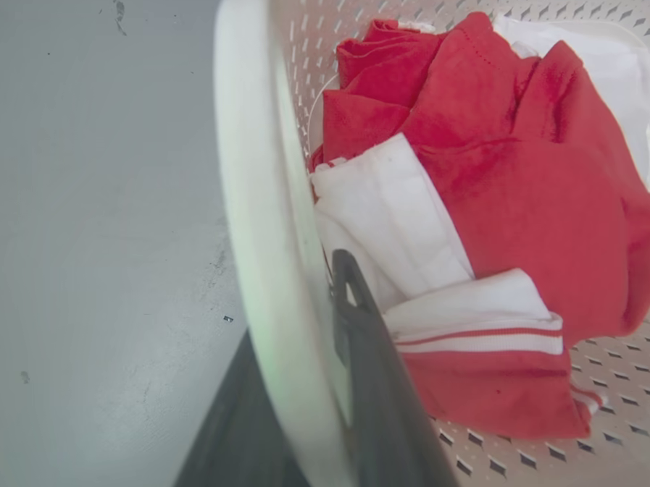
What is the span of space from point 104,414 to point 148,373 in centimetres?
6.7

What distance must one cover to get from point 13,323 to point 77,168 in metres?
0.184

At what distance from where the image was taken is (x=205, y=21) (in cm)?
36.9

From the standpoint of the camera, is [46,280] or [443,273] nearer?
[443,273]

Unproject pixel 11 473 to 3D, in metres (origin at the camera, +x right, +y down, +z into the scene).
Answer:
(-0.351, 0.258, 0.378)

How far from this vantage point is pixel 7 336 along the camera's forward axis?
377 mm

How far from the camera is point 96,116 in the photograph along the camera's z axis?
0.376m

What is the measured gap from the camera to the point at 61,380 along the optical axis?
37.8 cm

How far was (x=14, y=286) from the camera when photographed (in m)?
0.375

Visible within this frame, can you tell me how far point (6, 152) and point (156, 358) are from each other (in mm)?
276

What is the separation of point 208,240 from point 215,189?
2.18 inches

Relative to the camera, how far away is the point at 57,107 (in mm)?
373

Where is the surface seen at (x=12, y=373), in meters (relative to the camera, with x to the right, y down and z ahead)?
(-0.342, 0.143, 0.377)

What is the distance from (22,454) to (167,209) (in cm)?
31.8

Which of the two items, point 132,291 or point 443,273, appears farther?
point 132,291

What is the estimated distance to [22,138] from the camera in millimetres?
372

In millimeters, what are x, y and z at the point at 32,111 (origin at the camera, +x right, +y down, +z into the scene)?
(-317, -144, 372)

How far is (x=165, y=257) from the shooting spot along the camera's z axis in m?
0.381

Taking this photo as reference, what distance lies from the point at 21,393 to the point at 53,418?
4.6 centimetres

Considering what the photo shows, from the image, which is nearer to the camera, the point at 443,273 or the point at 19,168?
the point at 443,273

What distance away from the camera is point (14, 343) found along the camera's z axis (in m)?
0.377
